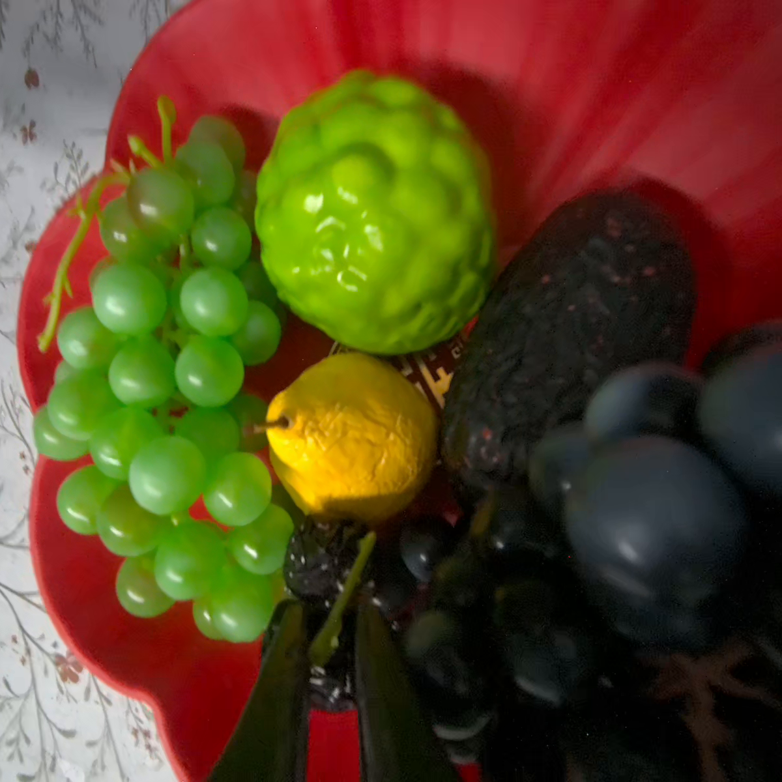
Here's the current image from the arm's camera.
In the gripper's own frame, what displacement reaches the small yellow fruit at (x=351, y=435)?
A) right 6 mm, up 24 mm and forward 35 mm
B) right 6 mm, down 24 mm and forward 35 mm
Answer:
A)
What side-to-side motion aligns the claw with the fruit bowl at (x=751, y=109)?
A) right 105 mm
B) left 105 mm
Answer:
A)
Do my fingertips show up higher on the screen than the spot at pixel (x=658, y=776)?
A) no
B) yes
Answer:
B)
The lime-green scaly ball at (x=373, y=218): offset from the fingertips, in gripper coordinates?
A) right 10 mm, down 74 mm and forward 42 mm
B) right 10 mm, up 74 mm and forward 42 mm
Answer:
B)
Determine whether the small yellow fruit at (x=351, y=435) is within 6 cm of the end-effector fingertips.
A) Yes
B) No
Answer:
A)
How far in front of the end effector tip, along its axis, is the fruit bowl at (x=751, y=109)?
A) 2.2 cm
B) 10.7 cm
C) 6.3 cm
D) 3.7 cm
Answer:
C)
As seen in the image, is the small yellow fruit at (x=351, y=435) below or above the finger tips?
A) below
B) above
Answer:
B)
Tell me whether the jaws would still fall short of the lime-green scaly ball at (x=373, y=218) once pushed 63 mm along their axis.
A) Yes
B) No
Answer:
B)
